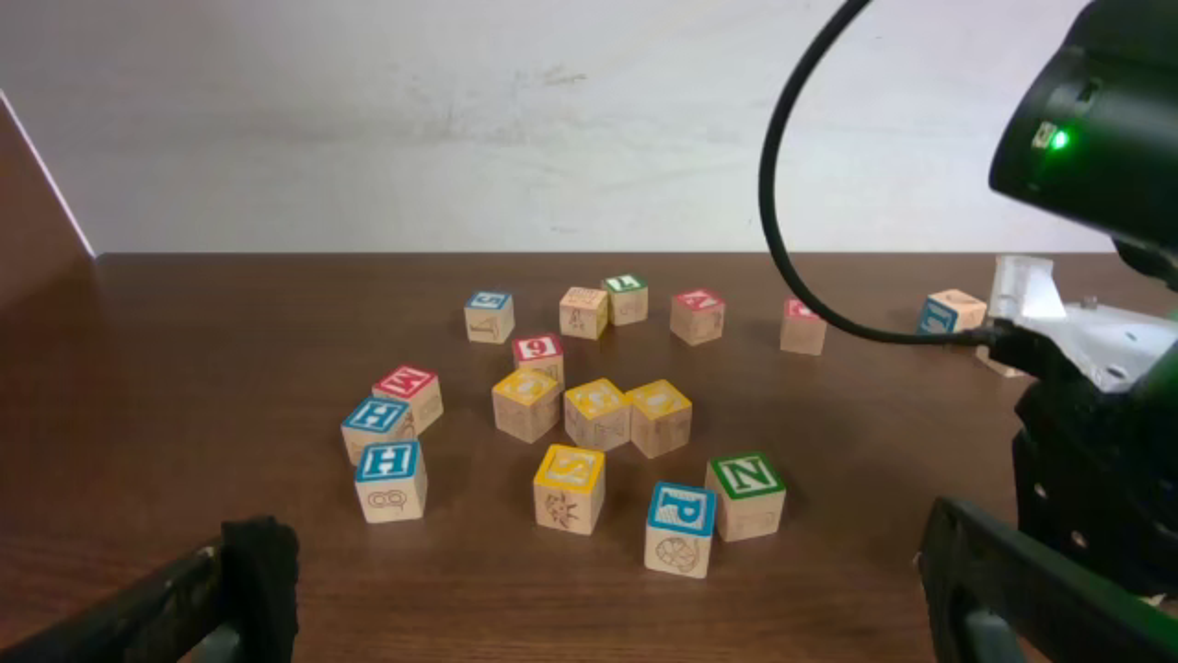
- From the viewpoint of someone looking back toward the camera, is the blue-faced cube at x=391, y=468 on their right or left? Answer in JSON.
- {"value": "right"}
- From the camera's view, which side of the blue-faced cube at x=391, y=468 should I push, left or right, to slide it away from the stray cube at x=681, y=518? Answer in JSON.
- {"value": "right"}
